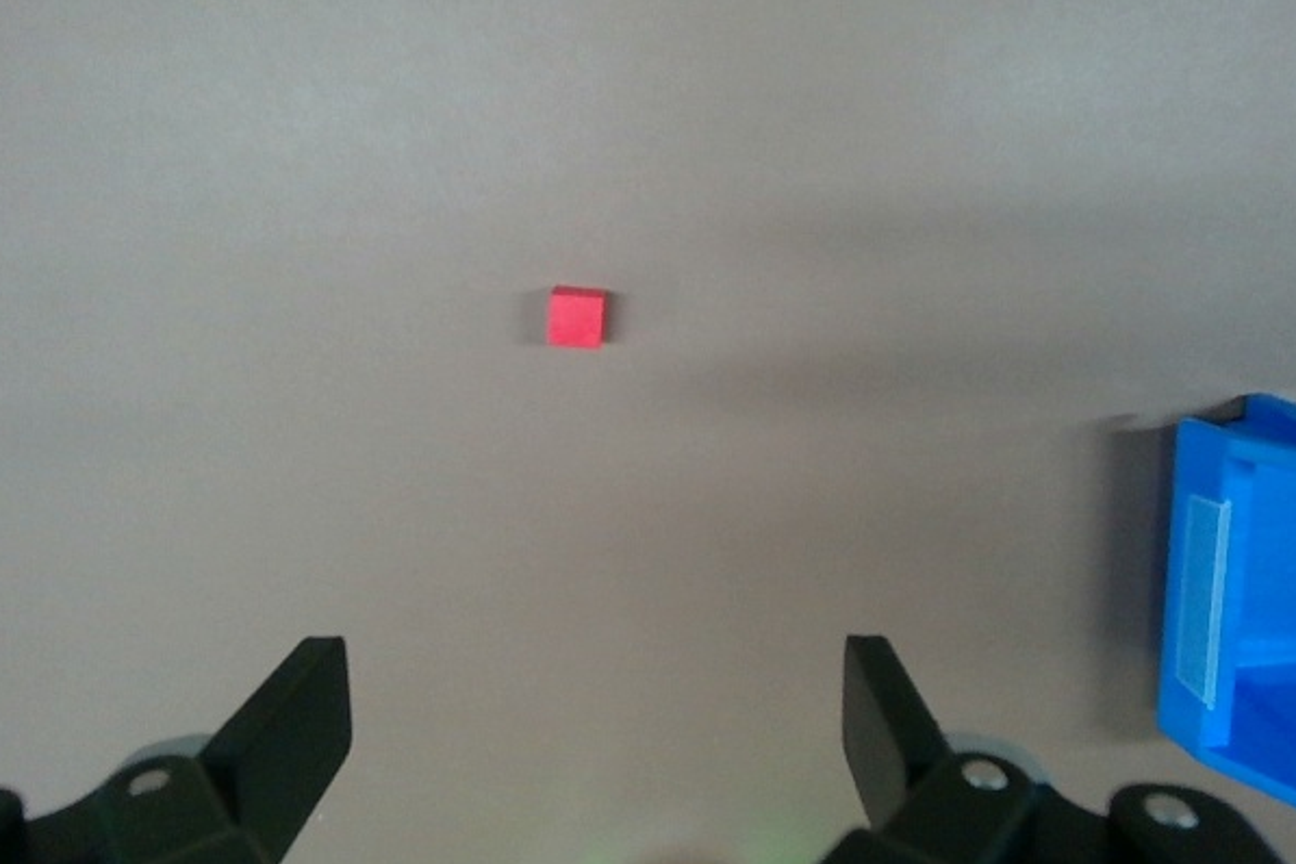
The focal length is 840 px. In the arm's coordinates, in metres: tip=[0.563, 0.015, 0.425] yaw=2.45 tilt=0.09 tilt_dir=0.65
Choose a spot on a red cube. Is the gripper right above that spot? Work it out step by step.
Red cube: pixel (574, 309)
Spot straight below the gripper: (649, 355)
Offset right in the picture ~ -0.047 m
Offset up in the picture ~ 0.035 m
Picture right, in the arm's axes = (cos(yaw), sin(yaw)) = (cos(2.45), sin(2.45)) = (-0.770, 0.638)
Picture up, in the arm's axes = (-sin(yaw), cos(yaw)) = (-0.638, -0.770)
Move = offset right * picture right + offset up * picture up = -0.047 * (-0.770, 0.638) + 0.035 * (-0.638, -0.770) = (0.014, -0.057) m
Goal = tip + move = (0.563, 0.015) + (0.014, -0.057) = (0.577, -0.042) m
Length of the move = sqrt(0.014**2 + (-0.057)**2) = 0.059 m
Lined up (within 0.02 m)? 0.059 >= 0.02, so no
